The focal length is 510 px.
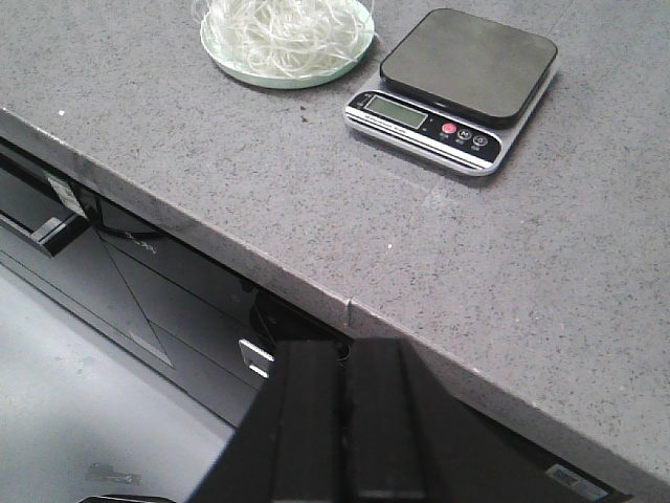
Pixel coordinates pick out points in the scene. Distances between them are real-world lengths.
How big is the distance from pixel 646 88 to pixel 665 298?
0.846ft

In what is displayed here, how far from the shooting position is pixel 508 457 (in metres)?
0.072

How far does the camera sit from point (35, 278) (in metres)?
1.182

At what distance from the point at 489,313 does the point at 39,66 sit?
50.6 cm

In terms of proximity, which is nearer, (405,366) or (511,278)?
(405,366)

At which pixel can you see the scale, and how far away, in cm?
(455, 89), 46.4 cm

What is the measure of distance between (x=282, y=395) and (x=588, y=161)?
1.478 feet

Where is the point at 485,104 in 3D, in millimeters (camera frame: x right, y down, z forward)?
(134, -118, 453)

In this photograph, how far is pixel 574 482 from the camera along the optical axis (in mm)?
371

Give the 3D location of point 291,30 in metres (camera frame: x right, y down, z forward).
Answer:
(-0.038, -0.197, 0.489)

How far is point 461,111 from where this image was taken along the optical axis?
456mm

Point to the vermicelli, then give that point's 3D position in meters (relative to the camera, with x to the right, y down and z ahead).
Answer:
(285, 28), at (-0.044, -0.199, 0.491)

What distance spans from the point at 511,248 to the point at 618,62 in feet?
0.979

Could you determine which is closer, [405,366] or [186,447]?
[405,366]

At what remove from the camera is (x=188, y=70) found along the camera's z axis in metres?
0.538

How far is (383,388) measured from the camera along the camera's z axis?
9.2 cm

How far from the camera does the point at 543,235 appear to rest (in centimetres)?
40.9

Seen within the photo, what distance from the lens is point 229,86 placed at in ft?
1.714

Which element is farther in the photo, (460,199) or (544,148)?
(544,148)
